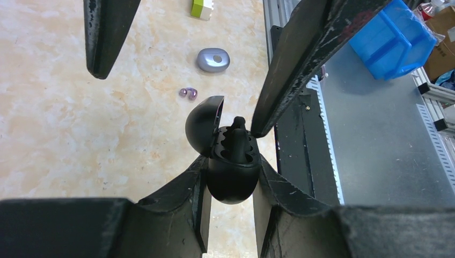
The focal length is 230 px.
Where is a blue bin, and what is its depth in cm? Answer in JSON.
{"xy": [392, 44], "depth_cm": 56.8}
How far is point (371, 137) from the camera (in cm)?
52.7
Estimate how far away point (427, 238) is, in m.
0.031
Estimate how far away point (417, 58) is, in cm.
64.5
